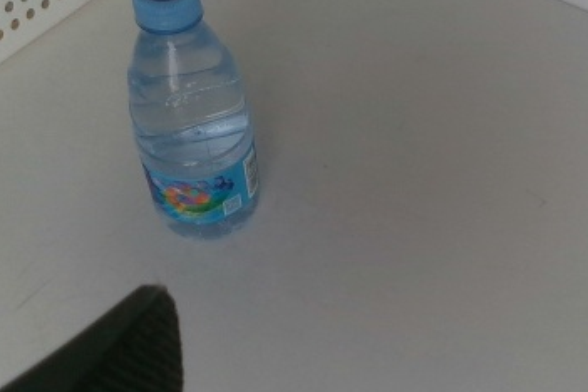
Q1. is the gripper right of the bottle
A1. Yes

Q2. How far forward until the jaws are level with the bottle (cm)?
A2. 26.4 cm

